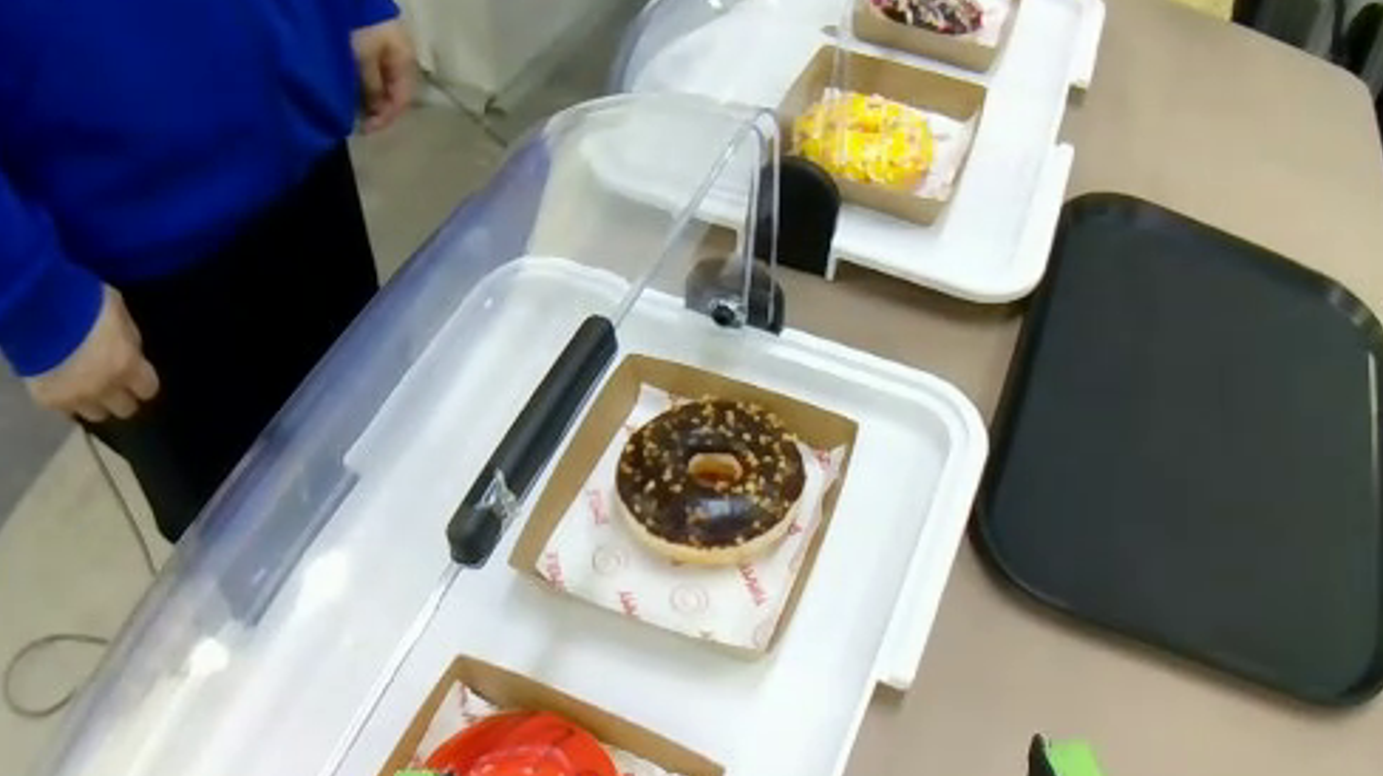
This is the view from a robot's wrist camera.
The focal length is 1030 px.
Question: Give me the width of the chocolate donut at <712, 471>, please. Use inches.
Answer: ~3.6in

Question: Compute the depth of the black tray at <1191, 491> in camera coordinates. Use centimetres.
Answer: ~53.3cm

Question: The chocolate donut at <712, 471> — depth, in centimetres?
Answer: ~50.7cm

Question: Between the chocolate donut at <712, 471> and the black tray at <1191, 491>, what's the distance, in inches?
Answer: ~10.9in

